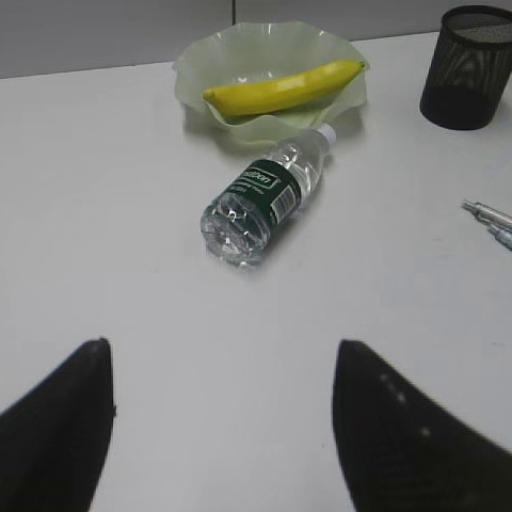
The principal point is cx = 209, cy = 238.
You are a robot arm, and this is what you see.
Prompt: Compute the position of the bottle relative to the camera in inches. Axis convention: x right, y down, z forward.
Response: (1.1, -0.6, 16.9)

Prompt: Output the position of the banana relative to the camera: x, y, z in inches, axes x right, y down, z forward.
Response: (2.8, -6.1, 22.9)

